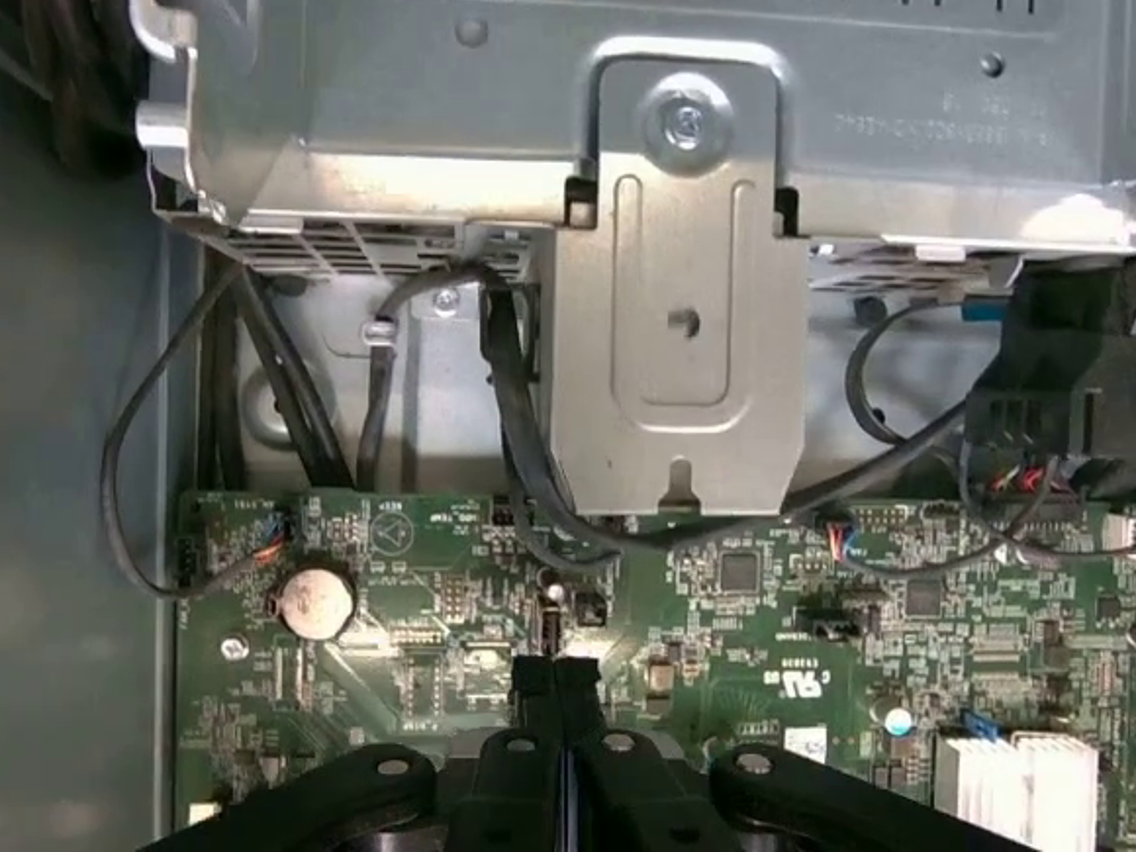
1. What size is the silver metal bracket seen at (674,373) along its longest edge?
[1] 0.08 m
[2] 0.14 m
1
2. Do you know how wide the silver metal bracket seen at (674,373) is?
[1] 0.05 m
[2] 0.15 m
[3] 0.09 m
1
